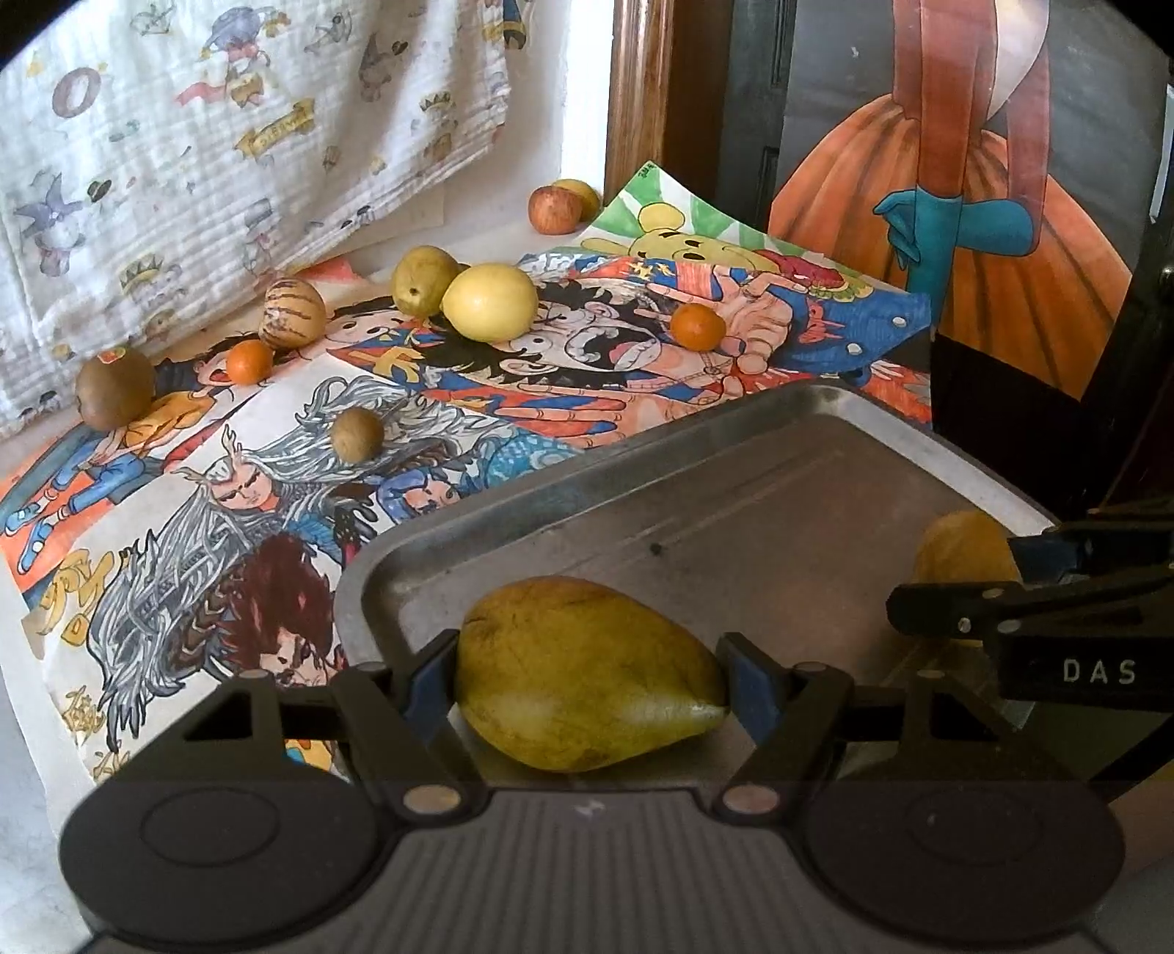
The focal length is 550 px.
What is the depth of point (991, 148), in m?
0.483
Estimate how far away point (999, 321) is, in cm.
62.9
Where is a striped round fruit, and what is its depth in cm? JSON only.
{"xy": [295, 310], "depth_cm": 32.0}
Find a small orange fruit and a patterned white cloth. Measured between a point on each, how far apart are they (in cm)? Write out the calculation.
Small orange fruit: at (698, 329), depth: about 34.5 cm
Patterned white cloth: at (189, 150), depth: about 23.0 cm
Offset across the image: about 36.5 cm
Depth offset = 34.5 - 23.0 = 11.5 cm
Straight-line distance = sqrt(offset across the image^2 + depth offset^2) = sqrt(36.5^2 + 11.5^2) = 38.3 cm
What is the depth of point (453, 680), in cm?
12.6
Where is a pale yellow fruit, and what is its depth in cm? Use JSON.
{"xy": [491, 303], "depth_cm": 32.6}
